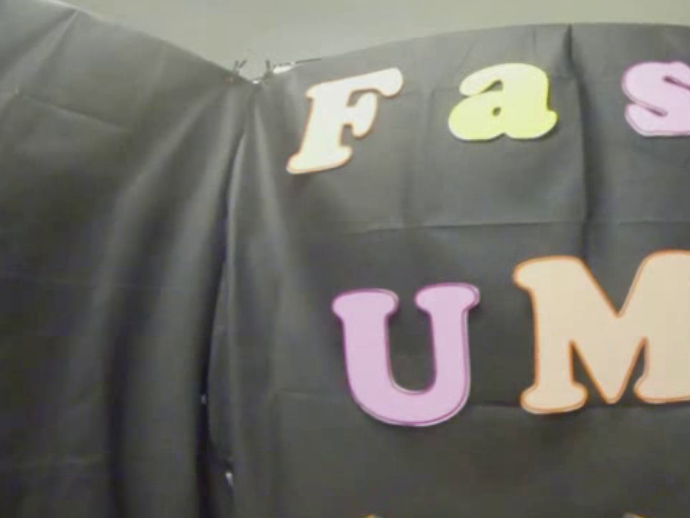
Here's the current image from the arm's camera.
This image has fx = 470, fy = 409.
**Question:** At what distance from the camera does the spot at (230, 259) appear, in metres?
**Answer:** about 1.126 m

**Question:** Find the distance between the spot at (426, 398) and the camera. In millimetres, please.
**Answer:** about 855 mm

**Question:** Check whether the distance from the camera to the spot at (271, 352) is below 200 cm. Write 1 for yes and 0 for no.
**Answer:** 1

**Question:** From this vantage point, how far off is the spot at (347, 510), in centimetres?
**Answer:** about 85.8 cm

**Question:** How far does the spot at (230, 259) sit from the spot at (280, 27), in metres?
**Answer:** about 1.105 m

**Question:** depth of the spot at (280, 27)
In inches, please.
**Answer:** about 63.0 in

